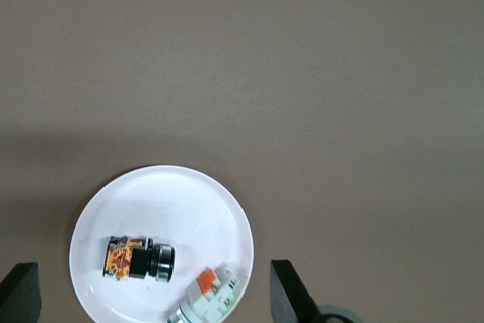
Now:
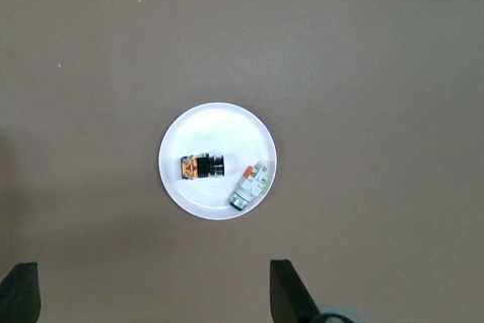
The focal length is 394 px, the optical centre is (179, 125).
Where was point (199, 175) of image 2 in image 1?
[131, 274]
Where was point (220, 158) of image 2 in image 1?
[169, 254]
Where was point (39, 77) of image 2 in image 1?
out of view
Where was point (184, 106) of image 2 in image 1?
[131, 158]
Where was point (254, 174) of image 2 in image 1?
[215, 289]
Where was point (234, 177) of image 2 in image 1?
[183, 280]
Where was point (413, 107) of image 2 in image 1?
[443, 224]
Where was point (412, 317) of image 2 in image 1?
out of view
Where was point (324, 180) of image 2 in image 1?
hidden
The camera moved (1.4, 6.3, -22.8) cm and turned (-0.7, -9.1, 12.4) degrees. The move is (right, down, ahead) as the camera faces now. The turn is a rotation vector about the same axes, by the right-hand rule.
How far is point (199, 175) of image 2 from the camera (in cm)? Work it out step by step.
In image 1: (131, 274)
Lens distortion: small
Corrected for the turn = (131, 274) rotated by (0.7, 9.1, -12.4) degrees = (226, 269)
Disparity in y = 269 − 175 = 94 px
Pixels from centre = 269 − 125 = 144 px
Depth = (focal length × move down − pixels from centre × move ahead) ÷ disparity = (394 × 6.3 − 144 × (-22.8)) ÷ 94 = (2482.2 − (-3283.2)) ÷ 94 = 5765.4 ÷ 94 = 61.3 cm
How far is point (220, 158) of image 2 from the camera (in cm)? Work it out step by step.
In image 1: (169, 254)
Lens distortion: small
Corrected for the turn = (169, 254) rotated by (0.7, 9.1, -12.4) degrees = (259, 243)
Disparity in y = 243 − 158 = 85 px
Pixels from centre = 243 − 125 = 118 px
Depth = (focal length × move down − pixels from centre × move ahead) ÷ disparity = (394 × 6.3 − 118 × (-22.8)) ÷ 85 = (2482.2 − (-2690.4)) ÷ 85 = 5172.6 ÷ 85 = 60.9 cm
